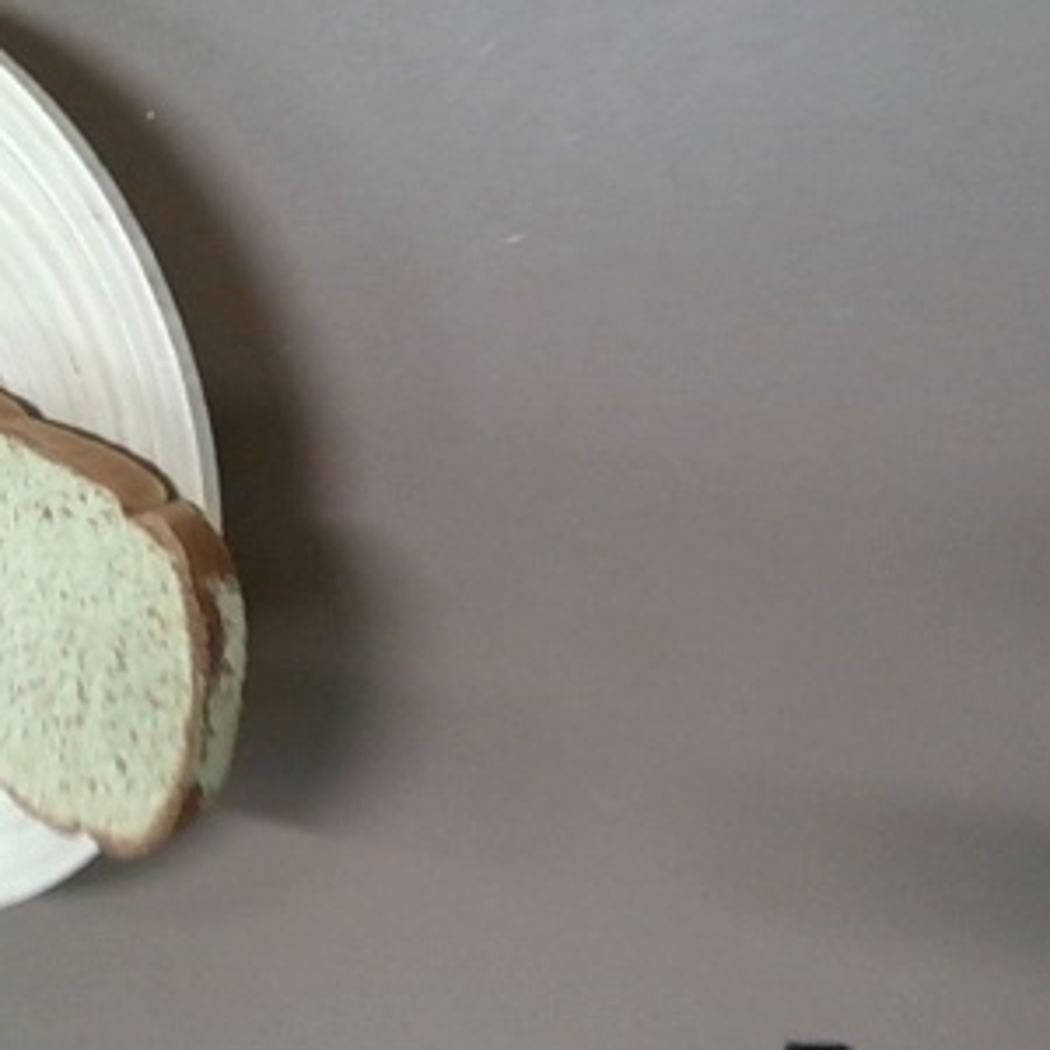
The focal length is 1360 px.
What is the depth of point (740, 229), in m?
0.326
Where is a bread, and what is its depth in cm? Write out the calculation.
Position in the image: (68, 600)
Edges: (57, 828), (76, 433)
Apparent size = √((76 - 57)² + (828 - 433)²) = 395 px
True size ≈ 11.4 cm
Distance from the camera = focal length × true size / apparent size = 1360 × 11.4 / 395 = 39.3 cm
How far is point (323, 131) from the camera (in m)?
0.364
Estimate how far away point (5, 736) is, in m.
0.402
